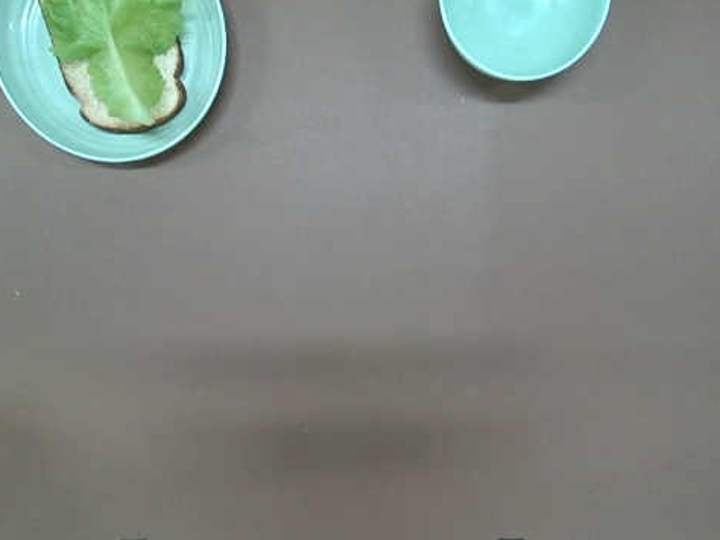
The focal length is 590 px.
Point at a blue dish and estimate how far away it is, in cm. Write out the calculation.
Position in the image: (524, 19)
Opposite edges: (442, 19), (605, 19)
Size in pixels = 605 - 442 = 163 px
Actual size: about 12.8 cm
Distance = focal length * actual size / size in pixels = 590 * 12.8 / 163 = 46.3 cm
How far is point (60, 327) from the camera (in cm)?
55.4
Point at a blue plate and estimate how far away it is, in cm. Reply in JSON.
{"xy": [25, 64], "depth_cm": 49.9}
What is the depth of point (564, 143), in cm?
52.4
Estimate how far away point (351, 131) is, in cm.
52.3
